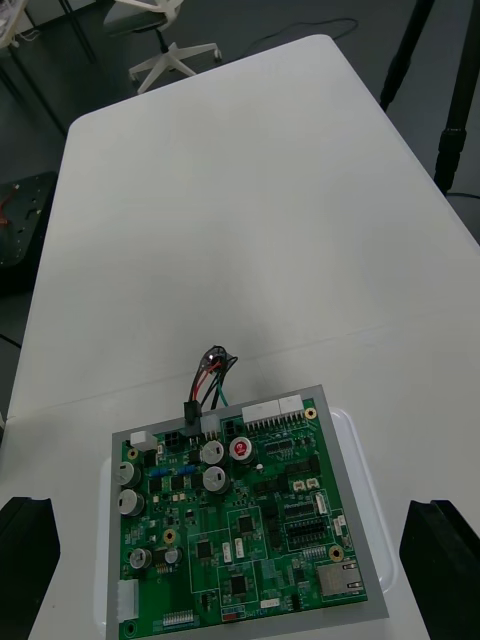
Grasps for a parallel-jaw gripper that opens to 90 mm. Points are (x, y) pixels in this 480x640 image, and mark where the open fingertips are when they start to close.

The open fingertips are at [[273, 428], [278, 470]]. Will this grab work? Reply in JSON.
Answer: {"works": false, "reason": "misses"}

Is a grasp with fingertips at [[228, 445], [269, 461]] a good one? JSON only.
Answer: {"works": false, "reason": "blocked"}

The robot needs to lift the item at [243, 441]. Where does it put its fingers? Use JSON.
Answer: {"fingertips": [[245, 432], [247, 474]]}

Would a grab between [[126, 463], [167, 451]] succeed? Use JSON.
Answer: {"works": false, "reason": "slips"}

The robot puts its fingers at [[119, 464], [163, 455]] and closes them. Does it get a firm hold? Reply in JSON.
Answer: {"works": false, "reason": "slips"}

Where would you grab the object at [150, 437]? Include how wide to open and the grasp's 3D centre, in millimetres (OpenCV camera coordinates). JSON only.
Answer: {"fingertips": [[145, 462], [147, 423]], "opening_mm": 34, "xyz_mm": [-76, 105, 338]}

